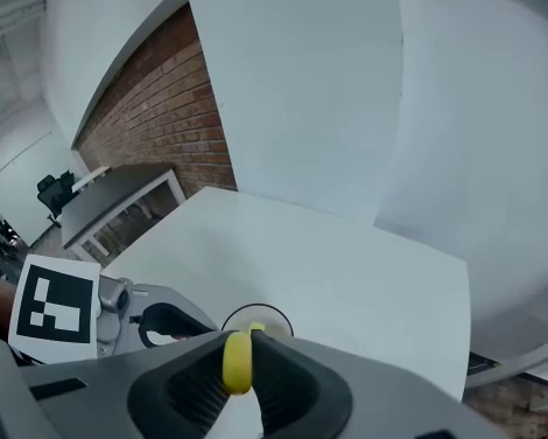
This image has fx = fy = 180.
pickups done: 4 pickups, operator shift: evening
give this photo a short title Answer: gripper over a white table
How far does the point @ x=257, y=316 lie from the point of view of this shot, in centimetres? Roughly is fine. Answer: ~17 centimetres
Estimate the true distance between the spot at x=175, y=370 and the point @ x=257, y=316. Use centimetres. Roughly is fine. Answer: ~14 centimetres
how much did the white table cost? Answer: the photo can't tell me what the table cost.
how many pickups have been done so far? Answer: 4 pickups have been done.
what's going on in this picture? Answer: a gripper with black fingertips has a yellow object at its tips above a white table, with a round dark-rimmed item behind it and a brick wall in the background.
